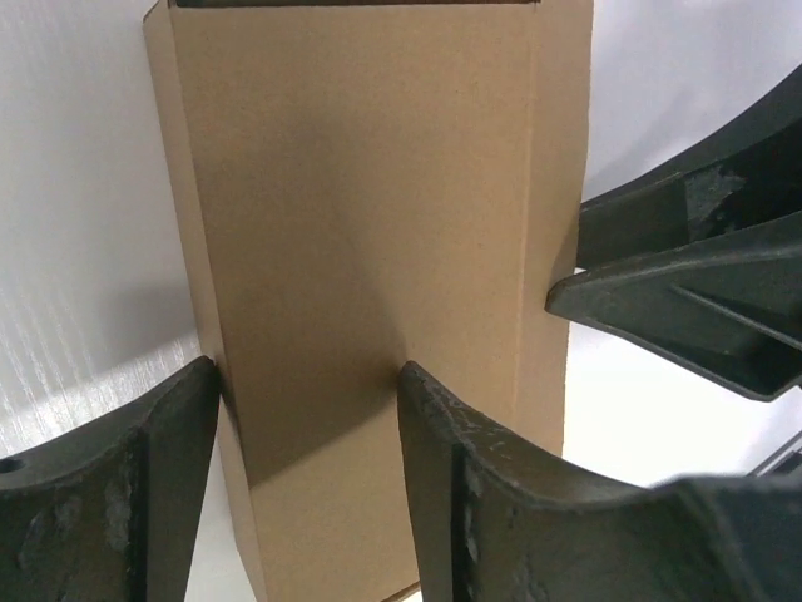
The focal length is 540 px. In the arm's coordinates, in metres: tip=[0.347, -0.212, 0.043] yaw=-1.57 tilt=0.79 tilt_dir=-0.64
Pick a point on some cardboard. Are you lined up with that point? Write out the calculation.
Cardboard: pixel (372, 126)
Where the gripper would land if lowered straight down: (307, 367)
Offset right in the image ≈ 0.006 m
Offset up in the image ≈ 0.063 m
Image right, in the arm's axes = (cos(yaw), sin(yaw)) = (cos(-1.57), sin(-1.57)) = (0.001, -1.000)
Image up, in the arm's axes = (-sin(yaw), cos(yaw)) = (1.000, 0.001)
Move = offset right × image right + offset up × image up = 0.006 × (0.001, -1.000) + 0.063 × (1.000, 0.001) = (0.063, -0.006) m
Goal = tip + move = (0.347, -0.212) + (0.063, -0.006) = (0.410, -0.218) m
Length of the move = √(0.063² + (-0.006)²) = 0.063 m
Lined up (within 0.02 m)? 0.063 ≥ 0.02, so no
